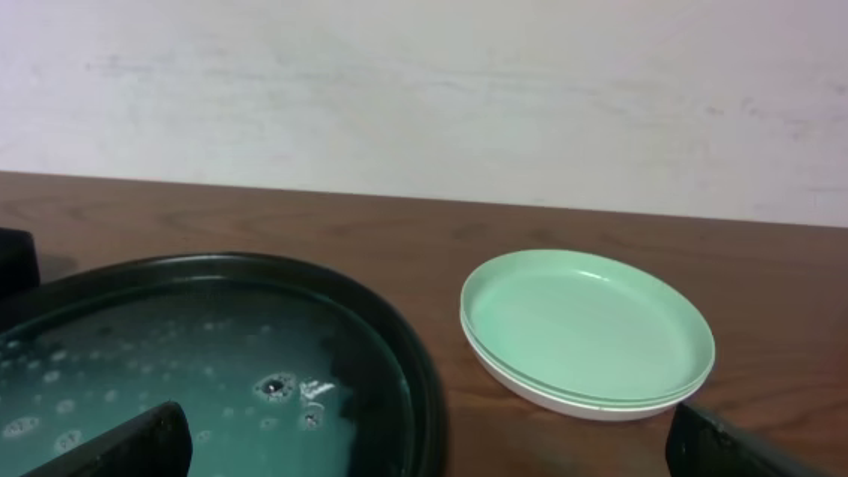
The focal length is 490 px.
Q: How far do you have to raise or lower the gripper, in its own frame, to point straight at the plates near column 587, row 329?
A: Down: 13.3 cm
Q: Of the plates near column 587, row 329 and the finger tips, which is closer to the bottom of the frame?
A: The finger tips
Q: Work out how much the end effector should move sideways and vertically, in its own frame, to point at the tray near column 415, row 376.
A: Left: 0.5 cm and down: 12.9 cm
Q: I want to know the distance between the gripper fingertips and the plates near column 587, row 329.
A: Approximately 31.8 cm
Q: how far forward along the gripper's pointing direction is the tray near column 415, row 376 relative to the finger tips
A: Approximately 19.3 cm
